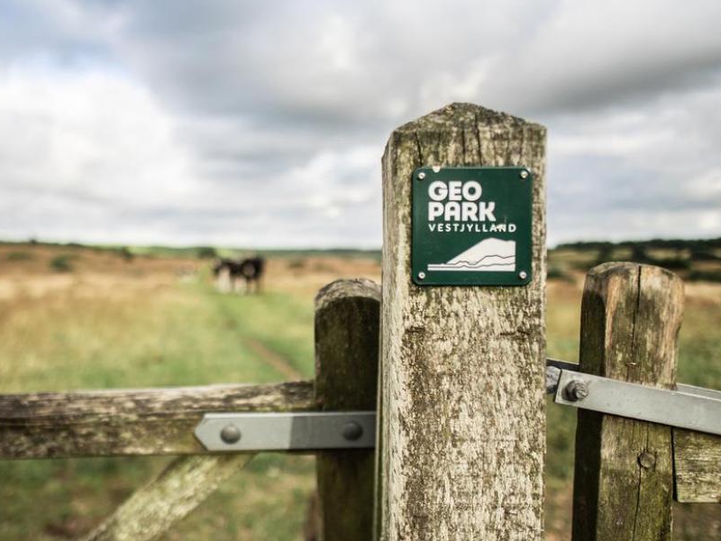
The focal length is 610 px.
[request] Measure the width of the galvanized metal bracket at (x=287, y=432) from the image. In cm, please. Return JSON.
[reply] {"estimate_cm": 3.4}
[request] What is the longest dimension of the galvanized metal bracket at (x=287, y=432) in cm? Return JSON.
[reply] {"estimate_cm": 17.0}
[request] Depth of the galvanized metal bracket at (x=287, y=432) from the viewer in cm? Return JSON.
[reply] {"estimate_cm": 57.2}
